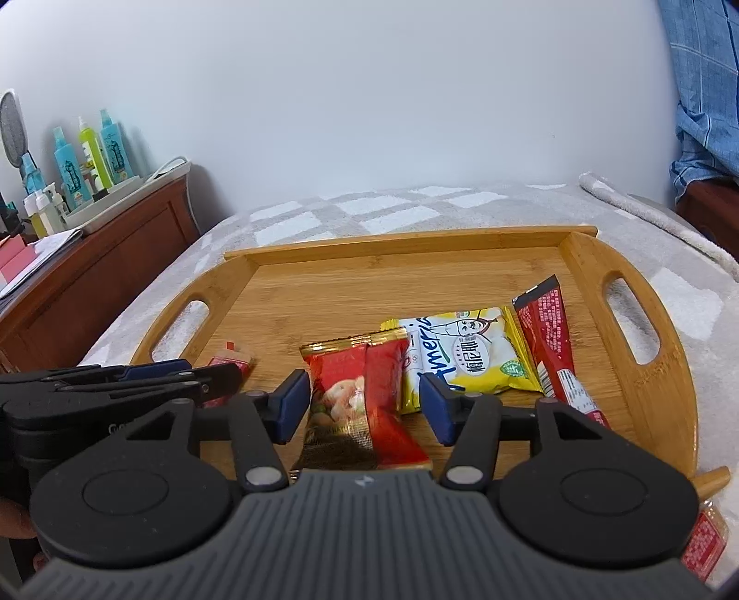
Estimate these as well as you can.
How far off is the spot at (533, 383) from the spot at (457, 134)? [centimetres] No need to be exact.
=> Approximately 48 cm.
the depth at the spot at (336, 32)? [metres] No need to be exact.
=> It's 0.44 m away.
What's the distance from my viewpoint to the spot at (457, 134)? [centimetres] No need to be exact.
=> Its depth is about 52 cm.
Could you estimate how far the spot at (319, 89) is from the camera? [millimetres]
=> Estimated at 513 mm.
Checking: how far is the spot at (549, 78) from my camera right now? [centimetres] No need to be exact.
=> 42 cm.
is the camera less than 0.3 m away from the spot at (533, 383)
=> yes
